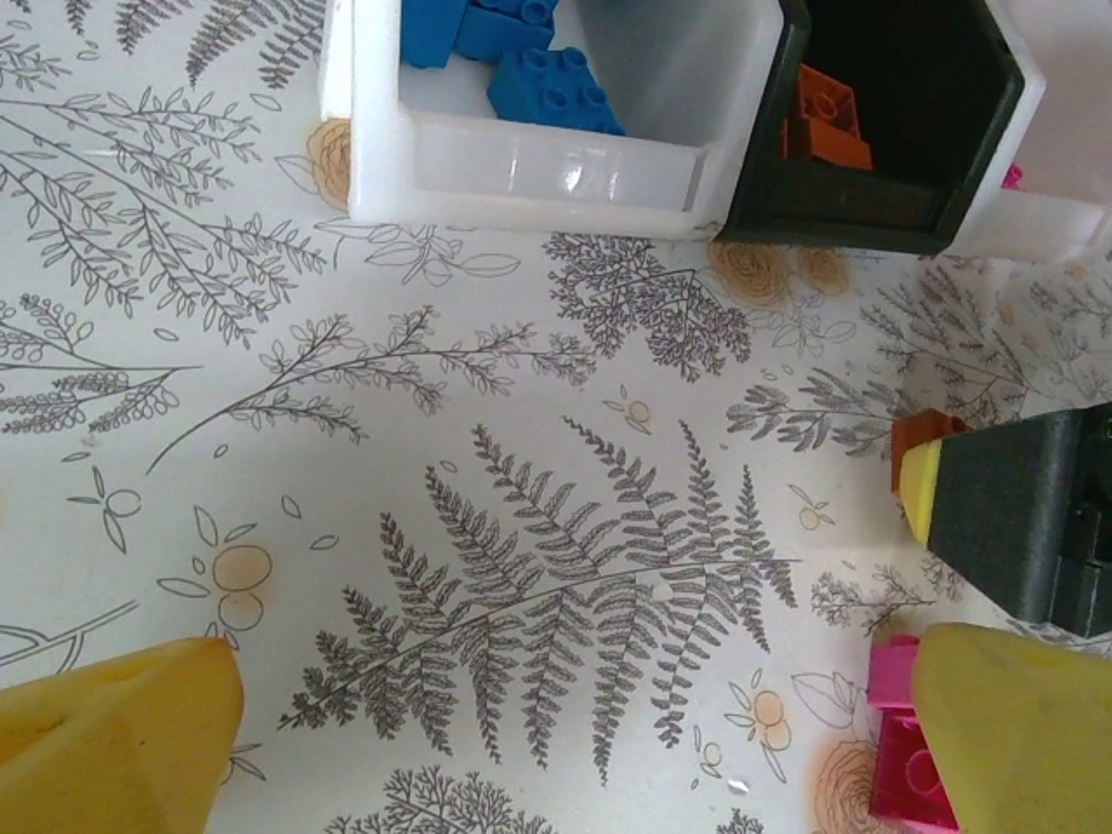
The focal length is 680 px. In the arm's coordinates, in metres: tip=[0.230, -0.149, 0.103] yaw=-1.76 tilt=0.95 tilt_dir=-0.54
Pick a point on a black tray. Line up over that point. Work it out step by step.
Black tray: at (852, 209)
Spot straight below the gripper: (421, 690)
Offset right in the picture ≈ 0.137 m
Offset up in the picture ≈ 0.163 m
Picture right, in the arm's axes = (cos(yaw), sin(yaw)) = (cos(-1.76), sin(-1.76)) = (-0.188, -0.982)
Picture up, in the arm's axes = (-sin(yaw), cos(yaw)) = (0.982, -0.188)
Move = offset right * picture right + offset up * picture up = 0.137 * (-0.188, -0.982) + 0.163 * (0.982, -0.188) = (0.134, -0.165) m
Target = tip + move = (0.230, -0.149) + (0.134, -0.165) = (0.364, -0.314) m
Length of the move = sqrt(0.134^2 + (-0.165)^2) = 0.213 m
Lined up to begin with (within 0.02 m)? 0.213 >= 0.02, so no
